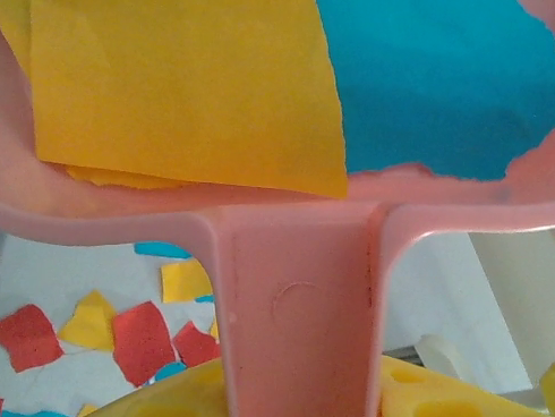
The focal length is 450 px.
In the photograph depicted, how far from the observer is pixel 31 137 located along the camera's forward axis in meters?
0.093

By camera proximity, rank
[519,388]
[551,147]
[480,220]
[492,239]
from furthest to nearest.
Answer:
[492,239]
[519,388]
[551,147]
[480,220]

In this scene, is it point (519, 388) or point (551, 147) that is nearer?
point (551, 147)

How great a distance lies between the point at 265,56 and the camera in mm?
87

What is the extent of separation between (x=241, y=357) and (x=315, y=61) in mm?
56

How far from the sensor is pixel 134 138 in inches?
3.54

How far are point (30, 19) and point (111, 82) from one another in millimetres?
20

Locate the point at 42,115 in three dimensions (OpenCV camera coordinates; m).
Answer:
(-0.046, -0.018, 0.090)

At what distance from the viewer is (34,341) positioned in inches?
14.05

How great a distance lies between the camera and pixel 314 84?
86 mm

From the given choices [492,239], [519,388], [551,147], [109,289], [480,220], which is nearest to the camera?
[480,220]

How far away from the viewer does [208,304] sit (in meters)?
0.455

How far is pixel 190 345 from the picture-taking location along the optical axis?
0.426 metres

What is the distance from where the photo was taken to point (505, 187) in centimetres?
8.1

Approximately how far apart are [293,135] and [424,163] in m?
0.028

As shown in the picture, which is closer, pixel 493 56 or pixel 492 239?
pixel 493 56

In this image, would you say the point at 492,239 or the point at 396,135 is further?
the point at 492,239

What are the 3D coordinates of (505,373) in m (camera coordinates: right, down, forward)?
(0.369, 0.267, 0.694)

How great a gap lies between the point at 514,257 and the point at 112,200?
84.8 cm

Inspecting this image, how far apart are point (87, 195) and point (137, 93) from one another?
22mm

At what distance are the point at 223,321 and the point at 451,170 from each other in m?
0.056

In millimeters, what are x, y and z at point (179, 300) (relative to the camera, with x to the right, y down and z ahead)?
(-95, 90, 439)

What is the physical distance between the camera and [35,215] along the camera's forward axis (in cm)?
6.6
